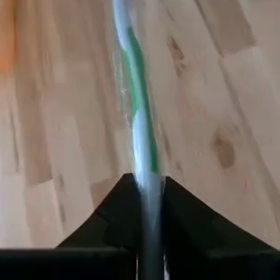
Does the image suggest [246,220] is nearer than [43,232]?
Yes

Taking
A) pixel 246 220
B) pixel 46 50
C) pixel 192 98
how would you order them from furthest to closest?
pixel 46 50 > pixel 192 98 > pixel 246 220

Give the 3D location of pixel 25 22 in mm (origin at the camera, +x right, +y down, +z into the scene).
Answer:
(-168, -172, 417)

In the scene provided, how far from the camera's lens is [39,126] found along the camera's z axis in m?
0.37

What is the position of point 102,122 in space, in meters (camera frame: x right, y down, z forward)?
(-0.046, -0.021, 0.351)

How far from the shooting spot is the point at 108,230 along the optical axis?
0.07 meters

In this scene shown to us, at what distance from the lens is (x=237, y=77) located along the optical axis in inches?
12.60

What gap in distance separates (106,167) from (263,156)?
167 mm

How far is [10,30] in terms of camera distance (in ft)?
1.33

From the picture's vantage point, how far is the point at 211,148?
31.1cm

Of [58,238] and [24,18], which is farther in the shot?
[24,18]

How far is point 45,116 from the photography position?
374 millimetres

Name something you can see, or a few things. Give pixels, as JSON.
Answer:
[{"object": "green-and-white plastic toothbrush", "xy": [133, 78]}]

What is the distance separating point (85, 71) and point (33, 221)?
19.8cm

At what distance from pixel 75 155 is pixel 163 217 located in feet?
0.92

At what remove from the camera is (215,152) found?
1.015 ft

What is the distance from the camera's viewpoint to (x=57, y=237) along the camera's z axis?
335mm
